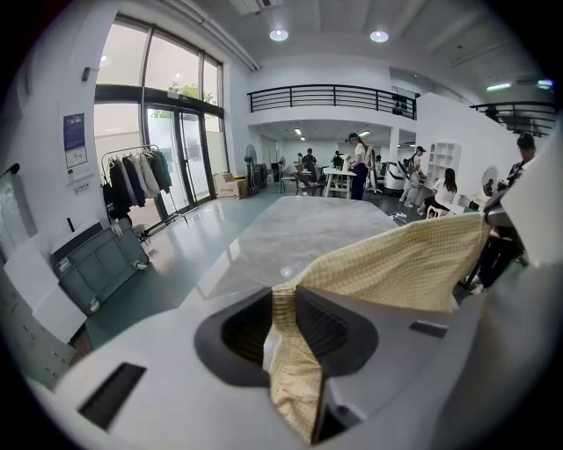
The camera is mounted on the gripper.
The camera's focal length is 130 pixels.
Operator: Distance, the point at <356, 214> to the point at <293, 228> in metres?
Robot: 0.36 m.
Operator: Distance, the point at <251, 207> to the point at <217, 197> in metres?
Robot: 1.50 m.
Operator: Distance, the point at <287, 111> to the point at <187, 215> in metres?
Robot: 4.51 m.
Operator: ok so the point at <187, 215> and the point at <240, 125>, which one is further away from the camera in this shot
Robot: The point at <240, 125>.
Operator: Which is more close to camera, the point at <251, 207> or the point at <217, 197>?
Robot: The point at <251, 207>.
